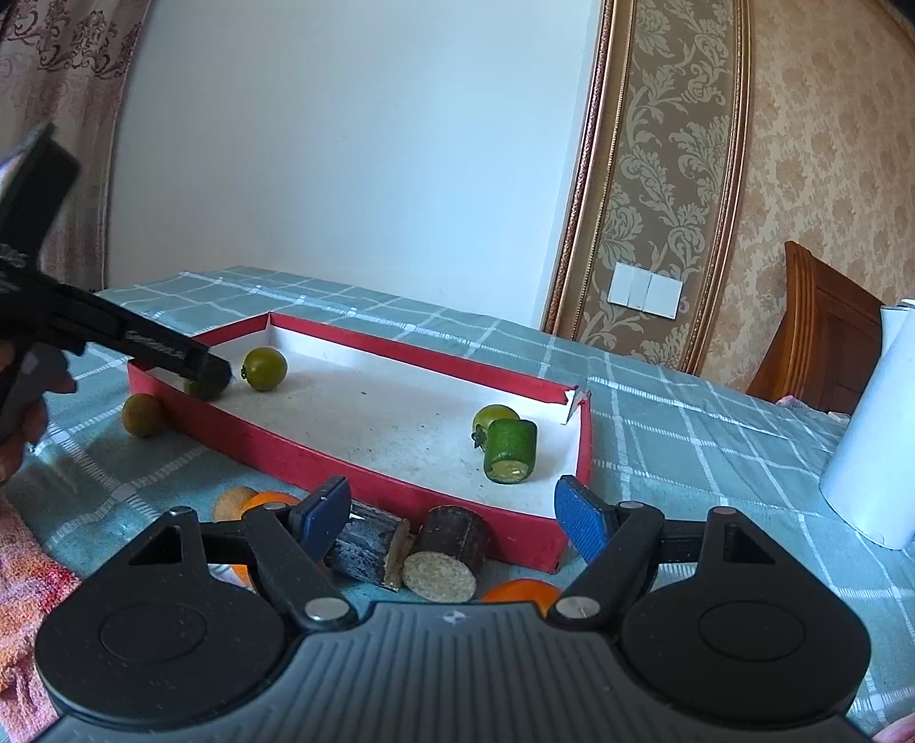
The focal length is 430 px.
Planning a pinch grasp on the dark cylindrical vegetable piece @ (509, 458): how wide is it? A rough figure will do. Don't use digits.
three centimetres

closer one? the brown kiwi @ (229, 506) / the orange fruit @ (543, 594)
the orange fruit

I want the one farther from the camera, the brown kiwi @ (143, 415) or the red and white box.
the red and white box

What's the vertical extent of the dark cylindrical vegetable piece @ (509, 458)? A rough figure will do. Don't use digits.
four centimetres

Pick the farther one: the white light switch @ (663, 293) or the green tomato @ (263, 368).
the white light switch

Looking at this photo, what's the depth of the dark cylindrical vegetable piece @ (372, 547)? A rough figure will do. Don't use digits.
sixteen centimetres

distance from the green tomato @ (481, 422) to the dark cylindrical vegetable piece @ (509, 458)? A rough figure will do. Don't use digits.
five centimetres

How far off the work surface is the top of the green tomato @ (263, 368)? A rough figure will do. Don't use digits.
three centimetres

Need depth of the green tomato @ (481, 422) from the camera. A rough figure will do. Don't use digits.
twenty-nine centimetres

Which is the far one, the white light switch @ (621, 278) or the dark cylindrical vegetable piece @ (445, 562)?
the white light switch

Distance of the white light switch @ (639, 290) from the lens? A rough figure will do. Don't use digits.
eighty-five centimetres

